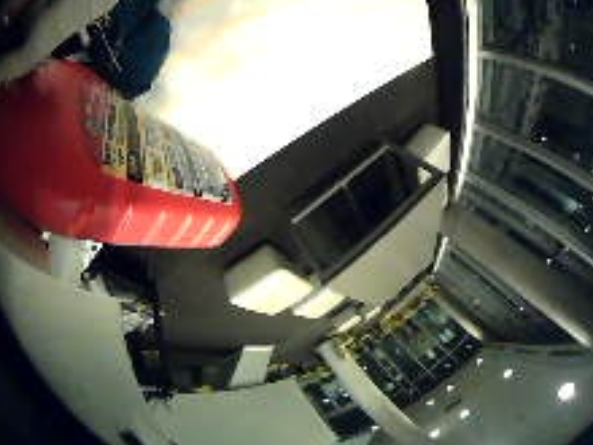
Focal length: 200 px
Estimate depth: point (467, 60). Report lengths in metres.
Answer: Close to 0.859 m.
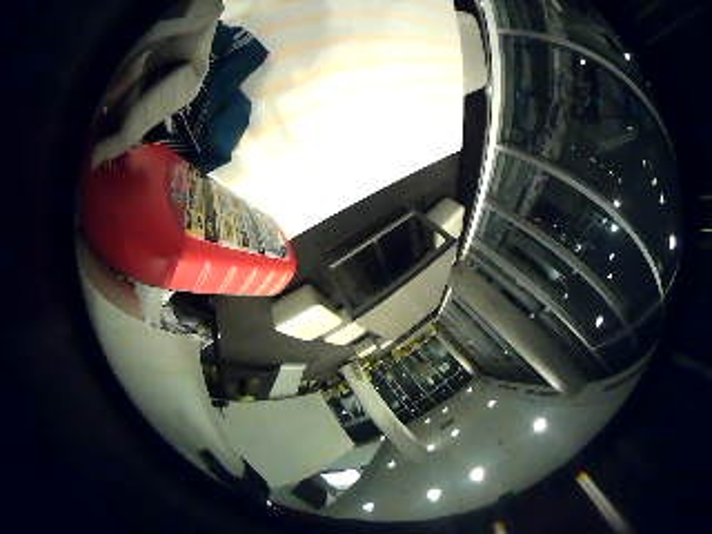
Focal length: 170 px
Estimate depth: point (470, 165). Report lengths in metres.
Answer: Close to 1.965 m.
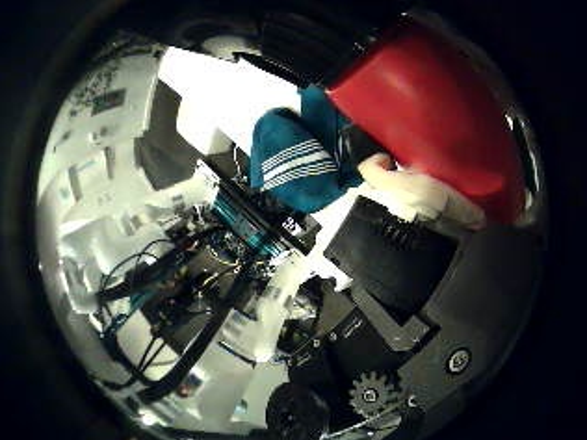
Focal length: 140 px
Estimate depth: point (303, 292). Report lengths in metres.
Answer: Close to 1.481 m.
